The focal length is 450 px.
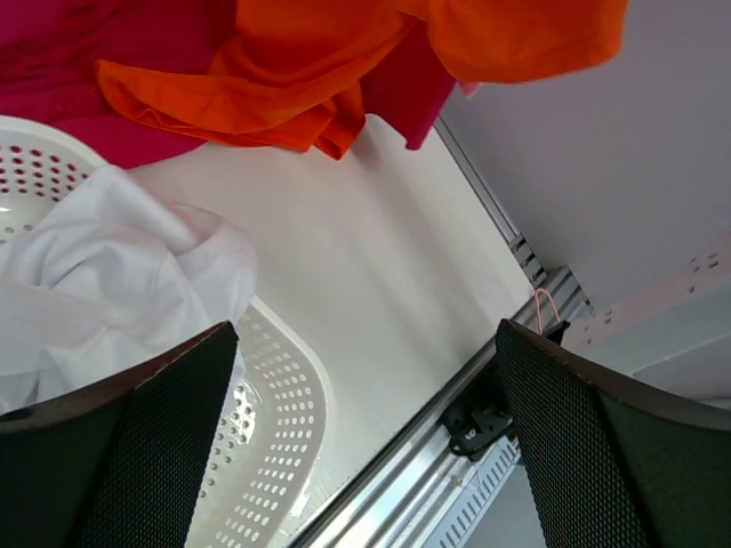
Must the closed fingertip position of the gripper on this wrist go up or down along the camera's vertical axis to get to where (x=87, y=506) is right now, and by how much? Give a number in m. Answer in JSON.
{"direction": "down", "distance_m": 0.020}

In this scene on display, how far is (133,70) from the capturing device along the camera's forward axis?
1.308 feet

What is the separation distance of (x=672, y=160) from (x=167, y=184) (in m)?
0.641

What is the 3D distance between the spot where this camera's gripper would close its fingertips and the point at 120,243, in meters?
0.226

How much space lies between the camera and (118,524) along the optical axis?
0.081m

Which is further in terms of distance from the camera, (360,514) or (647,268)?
(647,268)

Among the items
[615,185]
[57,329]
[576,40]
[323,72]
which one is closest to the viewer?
[57,329]

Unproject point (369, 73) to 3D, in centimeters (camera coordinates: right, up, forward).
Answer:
(0.0, 25.1, 54.6)

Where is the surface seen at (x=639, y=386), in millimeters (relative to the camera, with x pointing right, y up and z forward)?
(55, -22, 90)

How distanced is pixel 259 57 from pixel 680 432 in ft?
1.598

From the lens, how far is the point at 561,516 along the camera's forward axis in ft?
0.332

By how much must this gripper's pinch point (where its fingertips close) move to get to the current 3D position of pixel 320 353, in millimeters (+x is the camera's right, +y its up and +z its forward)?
(-50, -62, 320)

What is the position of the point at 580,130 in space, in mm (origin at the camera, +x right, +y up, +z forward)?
(318, 221, 666)

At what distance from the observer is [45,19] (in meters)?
0.350

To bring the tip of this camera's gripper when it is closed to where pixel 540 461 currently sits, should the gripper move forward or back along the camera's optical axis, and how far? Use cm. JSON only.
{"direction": "back", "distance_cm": 3.7}

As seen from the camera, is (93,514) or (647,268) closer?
(93,514)

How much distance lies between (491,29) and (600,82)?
0.413 m

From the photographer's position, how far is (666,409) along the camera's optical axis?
75mm

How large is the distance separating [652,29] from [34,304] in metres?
0.714

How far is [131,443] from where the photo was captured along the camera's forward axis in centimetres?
8.5

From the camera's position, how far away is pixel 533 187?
2.463 feet

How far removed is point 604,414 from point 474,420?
0.480 metres

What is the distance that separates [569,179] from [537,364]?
0.678 m

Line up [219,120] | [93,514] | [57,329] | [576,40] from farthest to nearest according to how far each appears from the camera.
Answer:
[219,120] > [576,40] > [57,329] > [93,514]

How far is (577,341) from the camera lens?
0.439 m

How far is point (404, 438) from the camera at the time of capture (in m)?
0.490

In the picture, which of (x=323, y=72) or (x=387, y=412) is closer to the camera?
(x=323, y=72)
